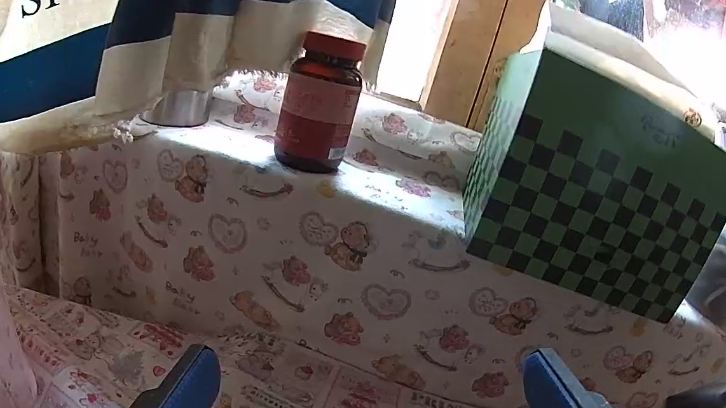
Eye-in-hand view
Judging by the image, how wide do you think the brown bottle is? Use millimeters.

53

Which is closer to the camera if you compare the cloth-covered ledge and the green checkered box?

green checkered box

